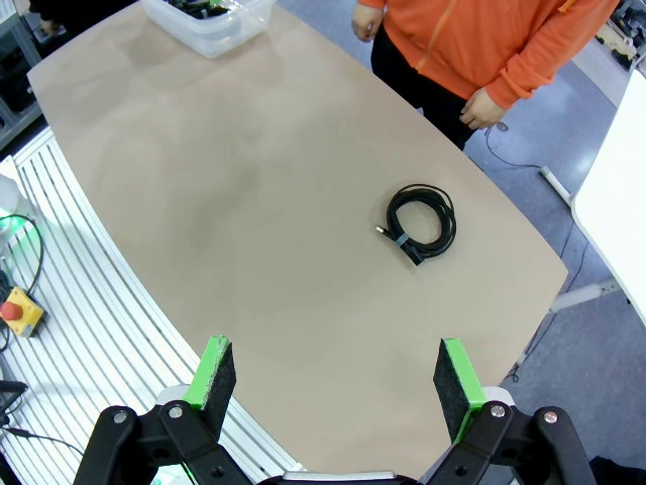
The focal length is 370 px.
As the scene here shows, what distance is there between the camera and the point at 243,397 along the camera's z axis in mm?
487

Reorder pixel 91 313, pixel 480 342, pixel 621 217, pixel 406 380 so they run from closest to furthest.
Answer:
1. pixel 406 380
2. pixel 480 342
3. pixel 91 313
4. pixel 621 217

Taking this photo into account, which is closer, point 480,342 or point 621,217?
point 480,342

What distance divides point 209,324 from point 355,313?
0.220m

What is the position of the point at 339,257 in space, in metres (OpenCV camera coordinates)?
(0.023, 0.012, 0.573)

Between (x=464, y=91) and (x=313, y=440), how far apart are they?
0.818 meters

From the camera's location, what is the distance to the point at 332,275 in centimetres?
56.2

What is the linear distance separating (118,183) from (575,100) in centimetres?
301.1

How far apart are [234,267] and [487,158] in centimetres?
172.1

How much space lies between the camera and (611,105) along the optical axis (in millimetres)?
2290

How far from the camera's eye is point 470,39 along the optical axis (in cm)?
65.3

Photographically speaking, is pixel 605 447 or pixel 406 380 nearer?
pixel 406 380

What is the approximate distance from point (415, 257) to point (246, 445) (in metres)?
0.447

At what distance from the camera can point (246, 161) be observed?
0.605 metres

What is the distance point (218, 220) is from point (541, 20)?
28.56 inches

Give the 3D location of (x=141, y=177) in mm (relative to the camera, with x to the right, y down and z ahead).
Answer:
(-317, -125, 571)

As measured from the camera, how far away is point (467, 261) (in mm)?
602

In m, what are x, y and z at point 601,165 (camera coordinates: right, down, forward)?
(0.744, -0.227, 0.768)

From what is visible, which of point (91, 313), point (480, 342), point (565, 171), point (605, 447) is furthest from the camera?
point (565, 171)

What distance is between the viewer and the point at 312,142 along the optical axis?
633 millimetres

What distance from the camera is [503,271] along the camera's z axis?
606 mm

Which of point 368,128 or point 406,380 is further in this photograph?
point 368,128

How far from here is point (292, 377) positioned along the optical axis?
50.6cm
